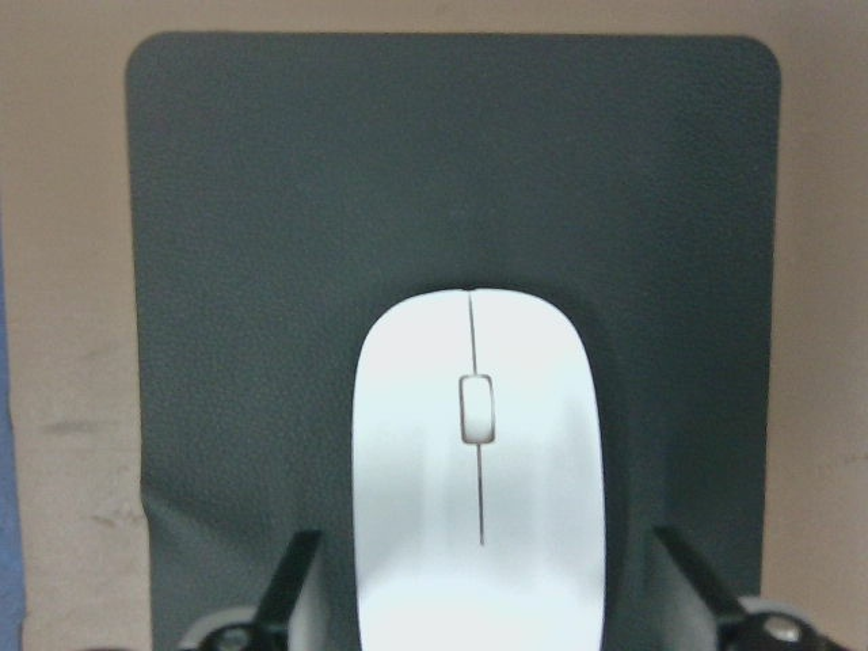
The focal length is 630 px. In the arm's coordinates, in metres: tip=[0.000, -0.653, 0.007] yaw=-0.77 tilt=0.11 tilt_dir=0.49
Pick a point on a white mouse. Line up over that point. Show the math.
White mouse: at (478, 475)
Spot straight below the gripper: (483, 552)
Error right in the picture ≈ -0.002 m
Error up in the picture ≈ 0.024 m
Picture right, in the arm's axes = (cos(yaw), sin(yaw)) = (cos(-0.77), sin(-0.77)) = (0.718, -0.696)
Picture up, in the arm's axes = (-sin(yaw), cos(yaw)) = (0.696, 0.718)
Move = error right × picture right + error up × picture up = -0.002 × (0.718, -0.696) + 0.024 × (0.696, 0.718) = (0.015, 0.019) m
New position = tip + move = (0.000, -0.653) + (0.015, 0.019) = (0.015, -0.634) m
Distance to move = √(0.015² + 0.019²) = 0.024 m
Lined up to begin with (within 0.02 m)? 0.024 ≥ 0.02, so no
